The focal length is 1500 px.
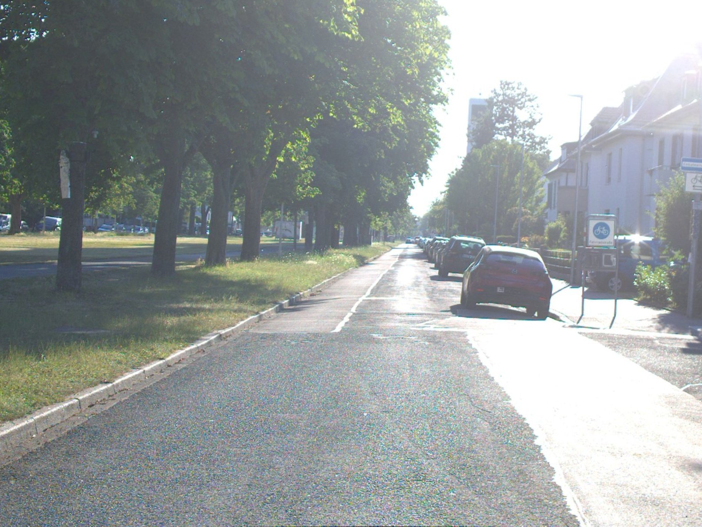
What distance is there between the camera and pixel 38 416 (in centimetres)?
1155

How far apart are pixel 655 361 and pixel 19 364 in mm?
9583

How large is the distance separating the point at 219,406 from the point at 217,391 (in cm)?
139

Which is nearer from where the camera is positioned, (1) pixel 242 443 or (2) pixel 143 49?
(1) pixel 242 443

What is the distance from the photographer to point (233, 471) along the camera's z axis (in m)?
10.0

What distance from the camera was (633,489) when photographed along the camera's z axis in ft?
31.5

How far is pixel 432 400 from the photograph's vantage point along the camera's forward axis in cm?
1426

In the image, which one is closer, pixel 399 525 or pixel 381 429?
pixel 399 525

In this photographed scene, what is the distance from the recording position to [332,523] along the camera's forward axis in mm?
8375

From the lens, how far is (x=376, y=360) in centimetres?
1886

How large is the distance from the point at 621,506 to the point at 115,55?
15.6 meters

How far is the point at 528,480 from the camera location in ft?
32.7

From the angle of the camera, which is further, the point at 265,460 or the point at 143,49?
the point at 143,49

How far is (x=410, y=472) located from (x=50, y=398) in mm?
3978

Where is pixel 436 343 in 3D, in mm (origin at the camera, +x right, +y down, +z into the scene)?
(1235, 1151, 21767)

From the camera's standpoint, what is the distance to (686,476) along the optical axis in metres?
10.5

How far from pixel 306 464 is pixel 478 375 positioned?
6754mm

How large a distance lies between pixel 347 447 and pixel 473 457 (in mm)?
977

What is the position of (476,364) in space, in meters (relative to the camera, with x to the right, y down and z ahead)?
(1.51, 1.21, 18.17)

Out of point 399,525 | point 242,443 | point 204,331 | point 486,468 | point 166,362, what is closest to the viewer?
point 399,525

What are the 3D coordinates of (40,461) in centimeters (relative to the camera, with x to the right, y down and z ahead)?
(-215, 137, 1046)

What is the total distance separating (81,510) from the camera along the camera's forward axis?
863 cm

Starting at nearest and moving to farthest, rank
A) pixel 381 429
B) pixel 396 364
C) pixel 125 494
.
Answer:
pixel 125 494, pixel 381 429, pixel 396 364
